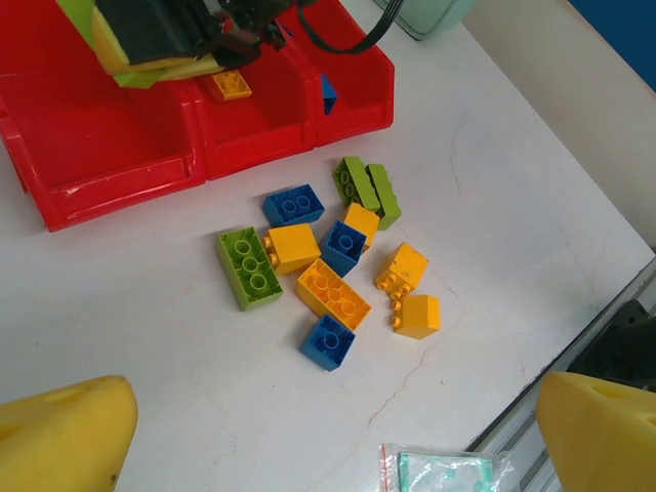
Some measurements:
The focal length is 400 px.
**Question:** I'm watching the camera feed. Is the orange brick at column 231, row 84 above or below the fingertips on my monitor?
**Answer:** above

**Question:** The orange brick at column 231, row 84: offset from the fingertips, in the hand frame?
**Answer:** left 0.10 m, then up 0.04 m, then forward 0.37 m

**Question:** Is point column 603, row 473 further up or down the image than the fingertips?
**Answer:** down

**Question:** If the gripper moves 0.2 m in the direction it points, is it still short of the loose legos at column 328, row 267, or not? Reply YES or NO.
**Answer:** YES

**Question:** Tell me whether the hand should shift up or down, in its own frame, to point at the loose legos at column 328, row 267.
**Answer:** down

